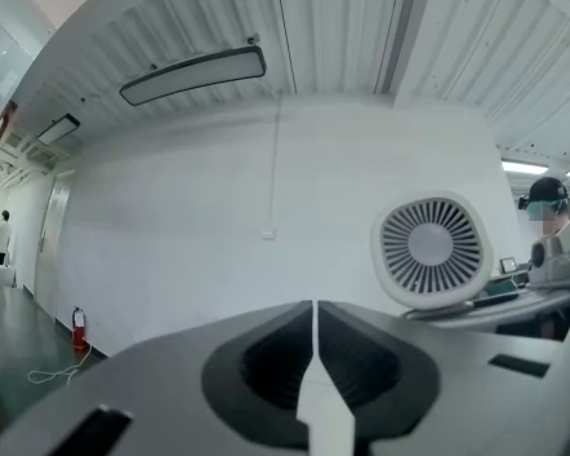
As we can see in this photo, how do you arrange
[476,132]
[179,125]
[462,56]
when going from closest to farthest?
[462,56]
[476,132]
[179,125]

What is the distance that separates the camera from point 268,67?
1.267m

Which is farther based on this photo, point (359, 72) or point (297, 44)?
point (359, 72)

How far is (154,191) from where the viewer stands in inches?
63.10

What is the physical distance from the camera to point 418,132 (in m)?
1.221

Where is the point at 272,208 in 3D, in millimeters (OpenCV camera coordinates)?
(-85, -131, 1328)

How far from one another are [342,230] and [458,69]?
5.613 feet

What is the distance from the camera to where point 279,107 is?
4.973ft

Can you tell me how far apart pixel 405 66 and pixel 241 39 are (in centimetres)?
121.3

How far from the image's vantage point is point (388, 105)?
1.323 metres

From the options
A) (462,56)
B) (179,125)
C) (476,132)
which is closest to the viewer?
(462,56)

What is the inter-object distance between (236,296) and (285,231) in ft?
1.731

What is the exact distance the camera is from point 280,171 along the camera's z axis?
1378 millimetres

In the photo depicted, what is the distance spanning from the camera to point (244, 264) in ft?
4.229

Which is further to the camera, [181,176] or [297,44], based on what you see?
[181,176]

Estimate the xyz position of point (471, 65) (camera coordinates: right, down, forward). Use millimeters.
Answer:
(1483, -1319, 808)

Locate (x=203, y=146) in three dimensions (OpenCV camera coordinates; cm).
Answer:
(-73.7, -69.3, 159.0)

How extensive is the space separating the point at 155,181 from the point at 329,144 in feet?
5.129

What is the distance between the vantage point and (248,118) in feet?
5.109

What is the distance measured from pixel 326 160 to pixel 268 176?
0.438 metres

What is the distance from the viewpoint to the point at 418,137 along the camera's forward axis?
1.214m

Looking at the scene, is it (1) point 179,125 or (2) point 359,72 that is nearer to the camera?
(2) point 359,72

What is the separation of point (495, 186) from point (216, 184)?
2.275 m
